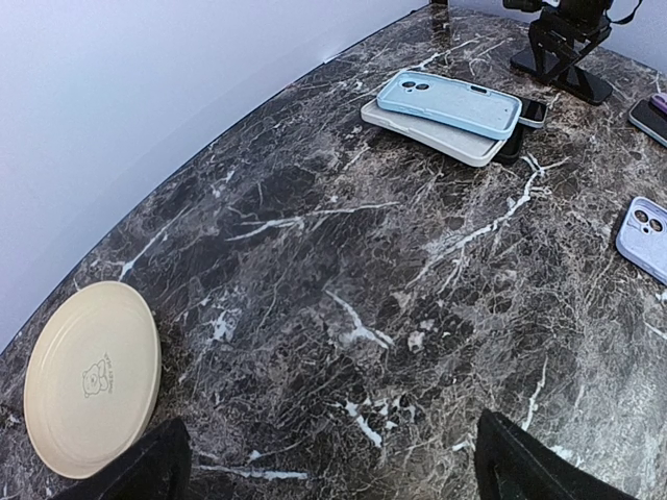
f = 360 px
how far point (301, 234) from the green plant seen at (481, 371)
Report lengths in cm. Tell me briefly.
I don't see the green plant anywhere in the frame.
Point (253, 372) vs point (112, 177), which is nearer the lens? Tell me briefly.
Point (253, 372), I think.
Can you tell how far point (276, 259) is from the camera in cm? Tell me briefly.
Point (276, 259) sits about 31.9 centimeters away.
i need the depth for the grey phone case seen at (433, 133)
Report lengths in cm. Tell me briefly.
Around 32.7 centimeters.
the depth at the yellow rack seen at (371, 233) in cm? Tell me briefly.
I can't spot any yellow rack.
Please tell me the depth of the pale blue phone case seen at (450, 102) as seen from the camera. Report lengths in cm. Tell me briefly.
Estimated at 34.2 centimeters.
